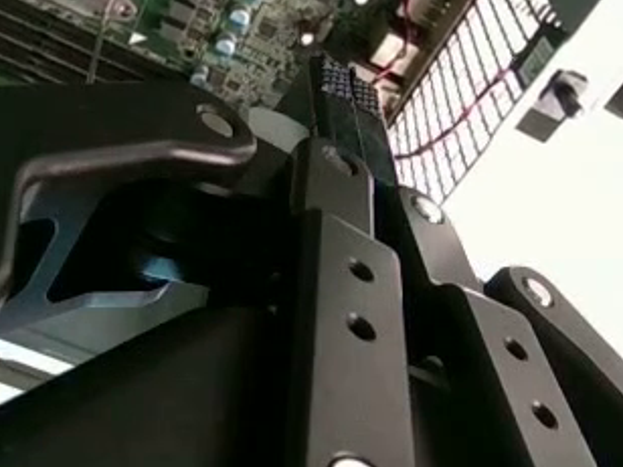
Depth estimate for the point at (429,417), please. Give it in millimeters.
about 95 millimeters
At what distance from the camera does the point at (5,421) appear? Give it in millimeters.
about 66 millimeters
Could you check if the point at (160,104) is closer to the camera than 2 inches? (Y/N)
N
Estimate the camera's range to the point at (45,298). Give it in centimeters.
about 10.2 centimeters
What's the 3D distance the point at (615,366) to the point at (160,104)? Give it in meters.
about 0.076 meters
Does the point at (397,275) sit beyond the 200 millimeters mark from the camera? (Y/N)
N
